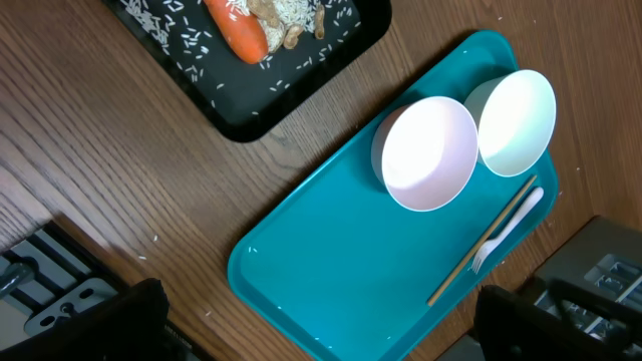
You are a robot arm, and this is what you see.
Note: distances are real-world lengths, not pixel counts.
spatial distance pixel (173,53) to pixel (203,127): 6 centimeters.
pixel (359,119) depth: 35 centimeters.
camera proximity pixel (203,127) vs pixel (441,217): Pixel (203,127).
camera range gap pixel (576,89) over pixel (190,19): 19 centimeters.
farther target (pixel (428,173), pixel (173,53)): Pixel (428,173).
